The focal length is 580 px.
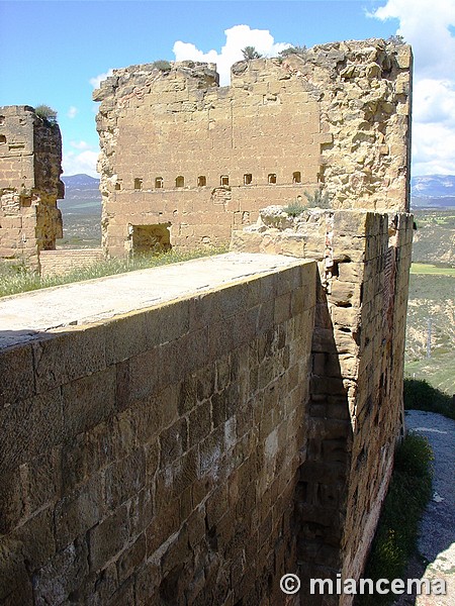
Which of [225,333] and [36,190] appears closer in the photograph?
[225,333]

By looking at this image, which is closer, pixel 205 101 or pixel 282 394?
pixel 282 394

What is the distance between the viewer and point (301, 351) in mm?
4891

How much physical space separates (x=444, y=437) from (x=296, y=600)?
815cm

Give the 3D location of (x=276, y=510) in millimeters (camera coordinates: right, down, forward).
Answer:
(390, 1653, 4582)

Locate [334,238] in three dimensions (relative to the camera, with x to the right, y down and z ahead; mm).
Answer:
(942, -567, 5086)

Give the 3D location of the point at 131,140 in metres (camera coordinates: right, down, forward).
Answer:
(-1.78, -3.03, 10.75)

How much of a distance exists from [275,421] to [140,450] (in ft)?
6.27

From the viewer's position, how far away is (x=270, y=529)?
14.8ft

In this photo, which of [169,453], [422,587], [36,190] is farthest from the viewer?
[36,190]

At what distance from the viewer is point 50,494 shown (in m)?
2.10

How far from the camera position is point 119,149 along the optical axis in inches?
429

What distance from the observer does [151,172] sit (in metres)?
10.7

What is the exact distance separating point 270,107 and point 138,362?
26.5ft

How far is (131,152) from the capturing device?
10797mm

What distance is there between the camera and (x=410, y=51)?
902cm

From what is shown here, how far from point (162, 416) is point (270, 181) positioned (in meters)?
7.70

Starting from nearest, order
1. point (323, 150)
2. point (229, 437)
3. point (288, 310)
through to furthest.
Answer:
point (229, 437)
point (288, 310)
point (323, 150)

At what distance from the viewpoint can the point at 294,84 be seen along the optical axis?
31.2 feet

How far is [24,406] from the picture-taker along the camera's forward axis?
1930 mm

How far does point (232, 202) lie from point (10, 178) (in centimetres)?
501

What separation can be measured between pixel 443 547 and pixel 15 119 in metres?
10.9

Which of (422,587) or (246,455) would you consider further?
(422,587)
